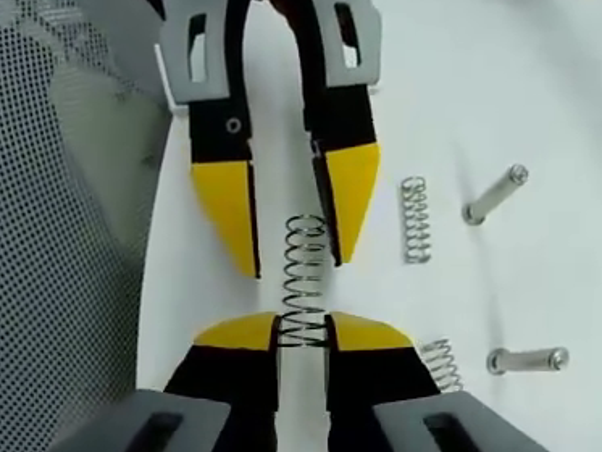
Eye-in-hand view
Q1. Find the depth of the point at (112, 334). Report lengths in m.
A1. 0.196 meters

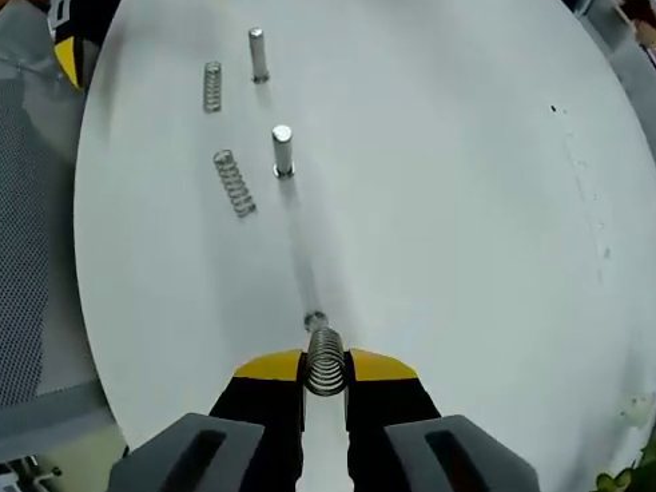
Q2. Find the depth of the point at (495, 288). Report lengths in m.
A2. 0.216 meters

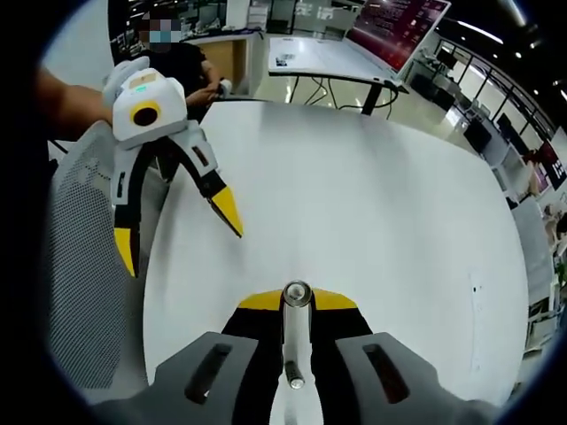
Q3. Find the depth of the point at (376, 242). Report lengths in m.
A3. 0.255 meters

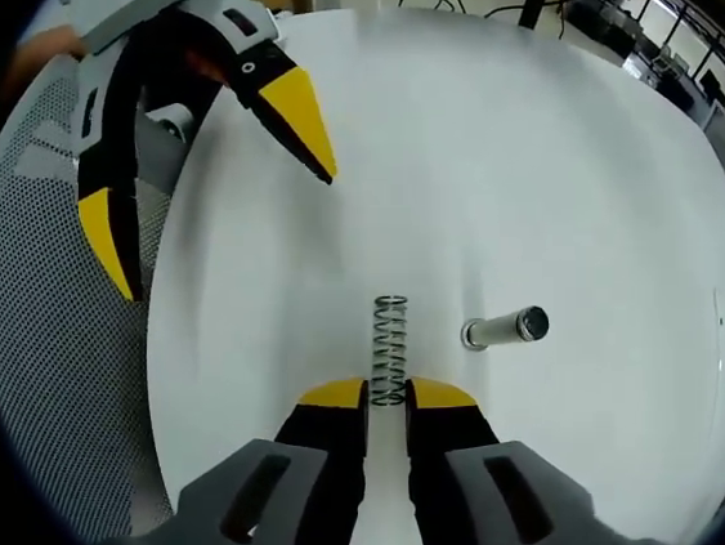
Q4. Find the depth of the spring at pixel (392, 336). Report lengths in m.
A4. 0.124 meters

